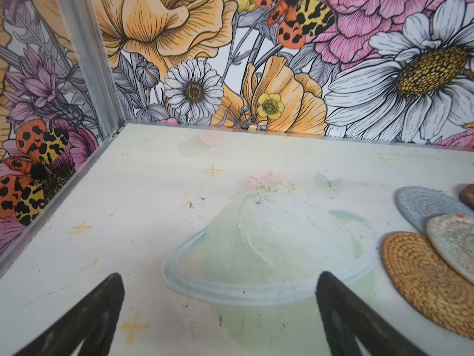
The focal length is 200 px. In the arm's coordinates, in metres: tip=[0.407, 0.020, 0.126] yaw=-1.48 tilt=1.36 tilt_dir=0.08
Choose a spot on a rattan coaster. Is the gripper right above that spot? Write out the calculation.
Rattan coaster: at (442, 293)
Going straight down, the gripper lands at: (214, 354)
Gap right in the image ≈ 0.238 m
Gap up in the image ≈ 0.043 m
Image right, in the arm's axes = (cos(yaw), sin(yaw)) = (cos(-1.48), sin(-1.48)) = (0.091, -0.996)
Image up, in the arm's axes = (-sin(yaw), cos(yaw)) = (0.996, 0.091)
Move = gap right * image right + gap up * image up = 0.238 * (0.091, -0.996) + 0.043 * (0.996, 0.091) = (0.064, -0.233) m
New position = tip + move = (0.407, 0.020) + (0.064, -0.233) = (0.471, -0.213) m
Distance to move = sqrt(0.064^2 + (-0.233)^2) = 0.242 m
Lined up (within 0.02 m)? 0.242 >= 0.02, so no
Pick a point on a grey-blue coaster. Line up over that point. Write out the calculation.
Grey-blue coaster: at (422, 203)
Going straight down, the gripper lands at: (214, 354)
Gap right in the image ≈ 0.309 m
Gap up in the image ≈ 0.158 m
Image right, in the arm's axes = (cos(yaw), sin(yaw)) = (cos(-1.48), sin(-1.48)) = (0.091, -0.996)
Image up, in the arm's axes = (-sin(yaw), cos(yaw)) = (0.996, 0.091)
Move = gap right * image right + gap up * image up = 0.309 * (0.091, -0.996) + 0.158 * (0.996, 0.091) = (0.185, -0.293) m
New position = tip + move = (0.407, 0.020) + (0.185, -0.293) = (0.592, -0.273) m
Distance to move = sqrt(0.185^2 + (-0.293)^2) = 0.347 m
Lined up before moving (within 0.02 m)? 0.347 >= 0.02, so no
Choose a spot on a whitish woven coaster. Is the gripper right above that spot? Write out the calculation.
Whitish woven coaster: at (456, 231)
Going straight down, the gripper lands at: (214, 354)
Gap right in the image ≈ 0.307 m
Gap up in the image ≈ 0.107 m
Image right, in the arm's axes = (cos(yaw), sin(yaw)) = (cos(-1.48), sin(-1.48)) = (0.091, -0.996)
Image up, in the arm's axes = (-sin(yaw), cos(yaw)) = (0.996, 0.091)
Move = gap right * image right + gap up * image up = 0.307 * (0.091, -0.996) + 0.107 * (0.996, 0.091) = (0.135, -0.296) m
New position = tip + move = (0.407, 0.020) + (0.135, -0.296) = (0.542, -0.276) m
Distance to move = sqrt(0.135^2 + (-0.296)^2) = 0.325 m
Lined up (within 0.02 m)? 0.325 >= 0.02, so no
